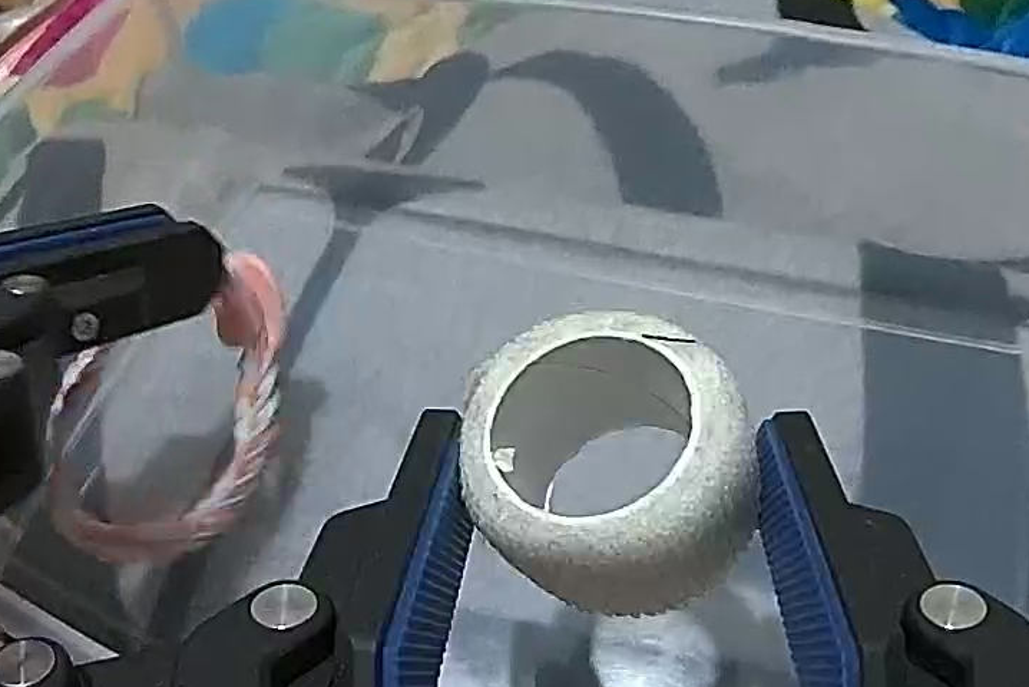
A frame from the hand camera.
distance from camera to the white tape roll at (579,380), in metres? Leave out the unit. 0.119
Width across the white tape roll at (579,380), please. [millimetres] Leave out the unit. 36
